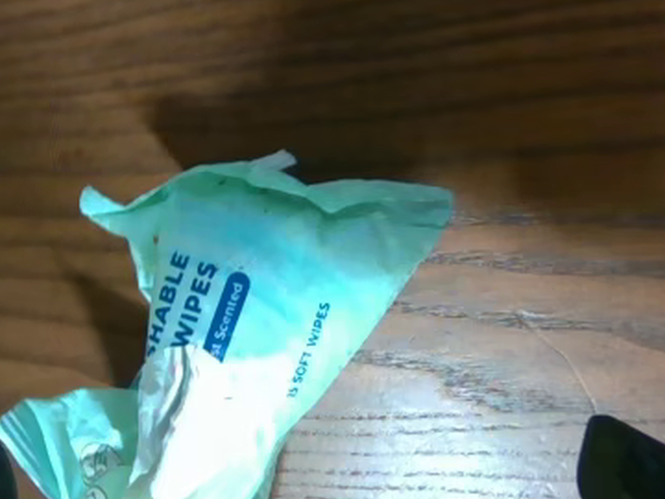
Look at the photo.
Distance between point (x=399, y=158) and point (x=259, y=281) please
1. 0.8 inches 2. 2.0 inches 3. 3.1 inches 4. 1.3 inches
2

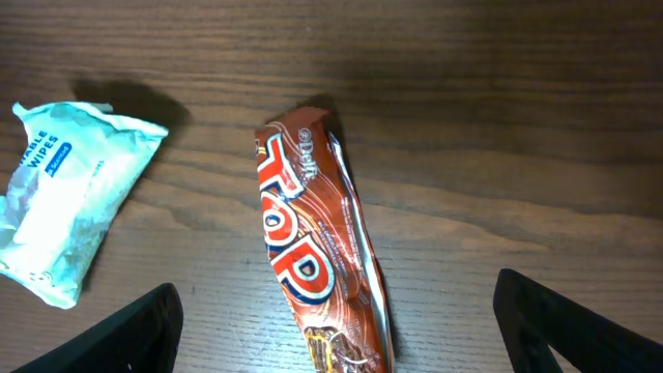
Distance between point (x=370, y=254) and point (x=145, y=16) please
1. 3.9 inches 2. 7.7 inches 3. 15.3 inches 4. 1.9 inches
2

